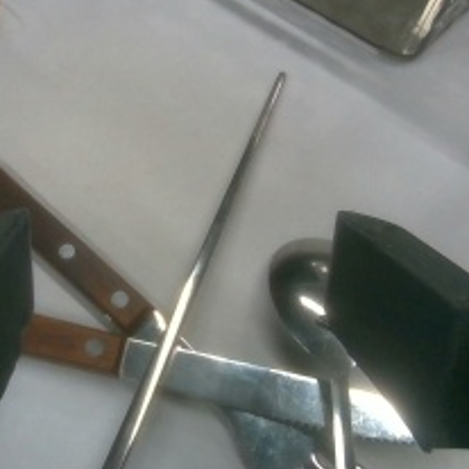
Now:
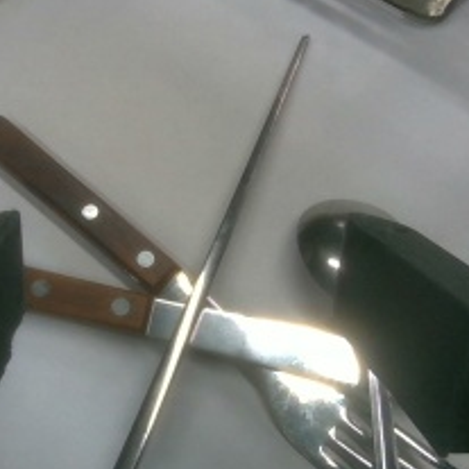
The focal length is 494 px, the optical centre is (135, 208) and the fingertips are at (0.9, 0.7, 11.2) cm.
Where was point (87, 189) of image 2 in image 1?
[64, 227]
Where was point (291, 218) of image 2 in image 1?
[263, 257]
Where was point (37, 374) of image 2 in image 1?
[15, 413]
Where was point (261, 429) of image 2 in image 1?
out of view
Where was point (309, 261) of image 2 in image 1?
[279, 302]
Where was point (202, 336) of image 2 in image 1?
[174, 376]
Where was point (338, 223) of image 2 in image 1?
[311, 261]
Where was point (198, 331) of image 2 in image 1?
[171, 370]
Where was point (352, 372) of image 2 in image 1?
[319, 413]
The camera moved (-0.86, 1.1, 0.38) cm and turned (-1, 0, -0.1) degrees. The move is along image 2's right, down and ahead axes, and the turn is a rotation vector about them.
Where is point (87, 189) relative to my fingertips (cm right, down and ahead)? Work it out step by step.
Match in image 1: (64, 227)
Lens distortion: small
Corrected for the turn = (64, 227) rotated by (1, 0, 0.1) degrees = (64, 218)
Parallax in y = 218 - 189 = 29 px
Pixels from centre = 218 - 208 = 10 px
Depth = (focal length * move down - pixels from centre * move ahead) / parallax = (494 * 1.1 - 10 * 0.38) / 29 = (543.4 - 3.8) / 29 = 539.6 / 29 = 18.6 cm
Right of the camera = (x - centre x) * depth / focal length = (87 - 135) * 18.6 / 494 = -1.8 cm
Down from the camera = (y - centre y) * depth / focal length = (189 - 208) * 18.6 / 494 = -0.7 cm
From the fingertips = (right, down, depth) - fingertips = (-1.8, -0.7, 18.6) - (0.9, 0.7, 11.2) = (-2.7, -1.4, 7.4) cm
If I closed now, would that point be between the fingertips? no
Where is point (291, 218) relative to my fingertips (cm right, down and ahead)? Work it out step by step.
Match in image 1: (263, 257)
Lens distortion: small
Corrected for the turn = (263, 257) rotated by (1, 0, 0.1) degrees = (263, 249)
Parallax in y = 249 - 218 = 31 px
Pixels from centre = 249 - 208 = 41 px
Depth = (focal length * move down - pixels from centre * move ahead) / parallax = (494 * 1.1 - 41 * 0.38) / 31 = (543.4 - 15.58) / 31 = 527.82 / 31 = 17.0 cm
Right of the camera = (x - centre x) * depth / focal length = (291 - 135) * 17.0 / 494 = 5.4 cm
Down from the camera = (y - centre y) * depth / focal length = (218 - 208) * 17.0 / 494 = 0.3 cm
From the fingertips = (right, down, depth) - fingertips = (5.4, 0.3, 17.0) - (0.9, 0.7, 11.2) = (4.5, -0.4, 5.8) cm
If I closed now, would that point be between the fingertips? no
